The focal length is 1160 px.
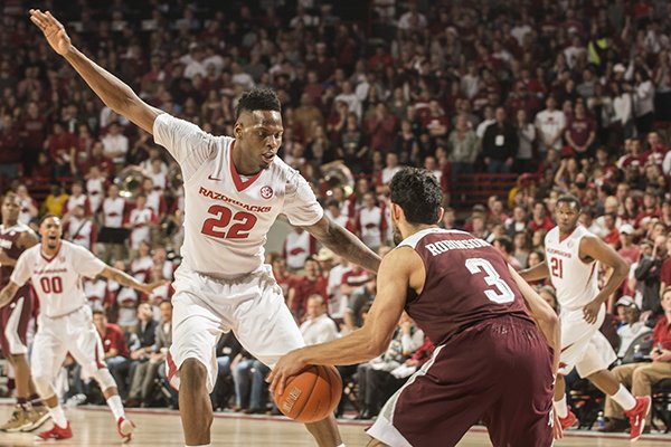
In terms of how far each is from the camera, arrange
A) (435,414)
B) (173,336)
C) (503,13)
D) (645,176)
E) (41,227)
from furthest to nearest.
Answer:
(503,13) > (645,176) > (41,227) > (173,336) > (435,414)

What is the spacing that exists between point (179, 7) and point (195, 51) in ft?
10.1

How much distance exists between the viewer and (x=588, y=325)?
10023 mm

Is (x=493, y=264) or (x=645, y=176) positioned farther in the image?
(x=645, y=176)

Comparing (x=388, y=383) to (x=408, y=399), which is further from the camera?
(x=388, y=383)

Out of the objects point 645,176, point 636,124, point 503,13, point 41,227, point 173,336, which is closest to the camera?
point 173,336

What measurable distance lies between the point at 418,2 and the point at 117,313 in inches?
373

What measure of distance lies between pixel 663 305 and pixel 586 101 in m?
7.02

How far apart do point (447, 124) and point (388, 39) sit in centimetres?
455

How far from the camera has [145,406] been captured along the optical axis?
1477 centimetres

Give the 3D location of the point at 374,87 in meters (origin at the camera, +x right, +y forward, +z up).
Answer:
(0.65, 19.69, 2.30)

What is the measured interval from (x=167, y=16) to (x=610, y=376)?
17.3 m

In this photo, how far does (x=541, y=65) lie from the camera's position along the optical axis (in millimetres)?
19188

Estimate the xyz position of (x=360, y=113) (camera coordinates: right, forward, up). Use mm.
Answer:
(428, 19766, 1876)

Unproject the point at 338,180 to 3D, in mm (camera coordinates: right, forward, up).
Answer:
(43, 17766, 659)

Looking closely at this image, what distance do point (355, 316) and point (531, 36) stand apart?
7801mm

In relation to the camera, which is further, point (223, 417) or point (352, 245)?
point (223, 417)

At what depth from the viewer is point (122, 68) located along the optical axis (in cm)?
2344

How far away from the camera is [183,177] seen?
674 centimetres

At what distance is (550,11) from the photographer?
20672mm

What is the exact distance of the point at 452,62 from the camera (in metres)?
20.3

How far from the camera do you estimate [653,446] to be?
32.1 feet

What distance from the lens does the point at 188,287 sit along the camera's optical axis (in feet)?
21.9
